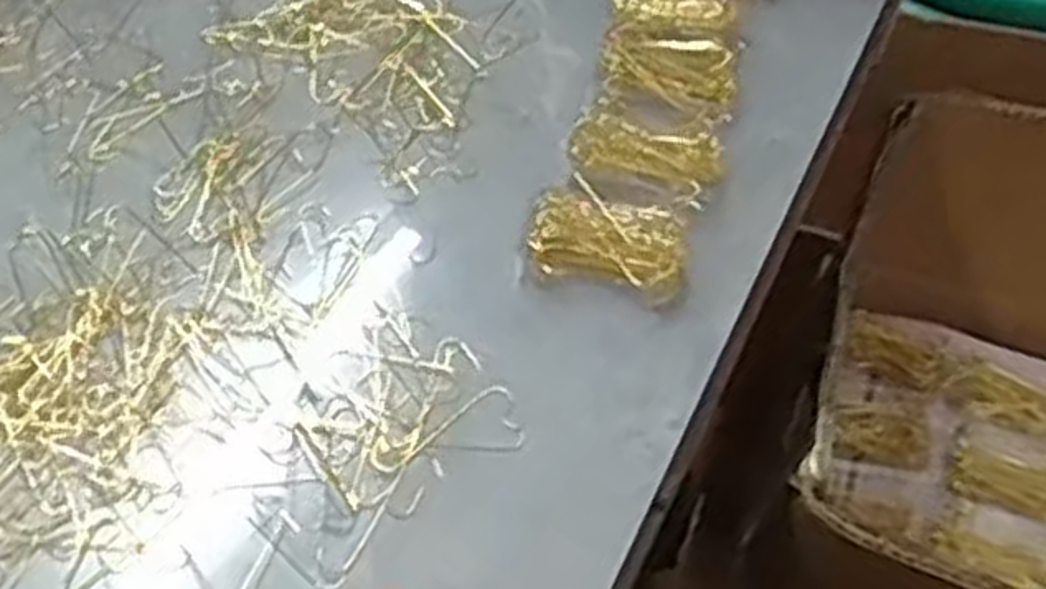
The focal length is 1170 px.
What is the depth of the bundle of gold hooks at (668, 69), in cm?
61.7
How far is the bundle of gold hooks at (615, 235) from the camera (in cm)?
52.7
